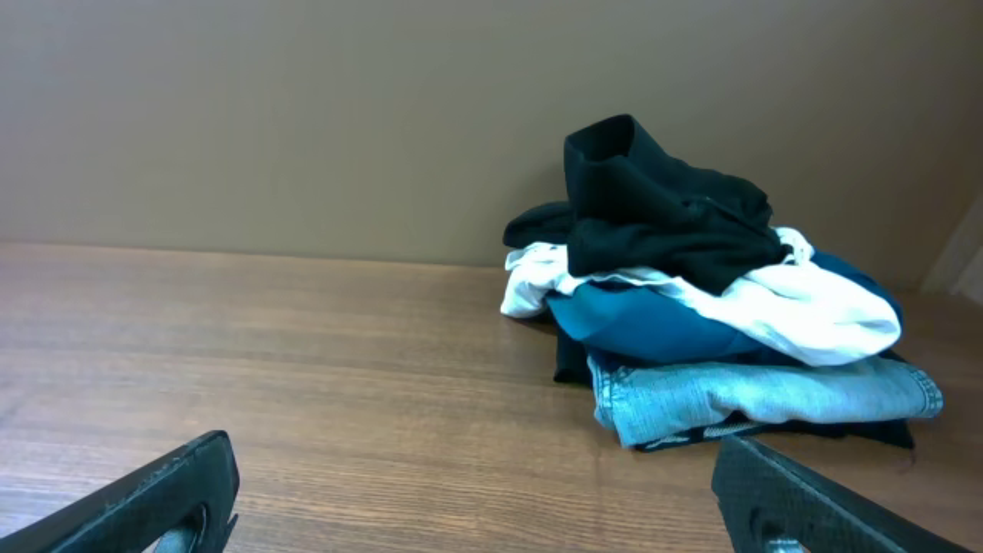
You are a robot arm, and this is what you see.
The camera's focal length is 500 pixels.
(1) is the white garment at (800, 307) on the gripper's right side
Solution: yes
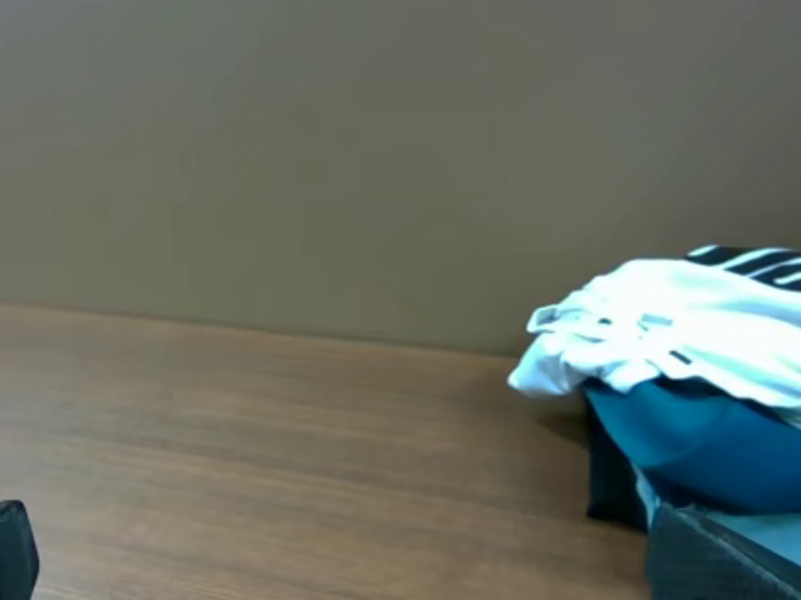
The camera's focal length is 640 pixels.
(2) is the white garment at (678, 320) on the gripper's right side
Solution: yes
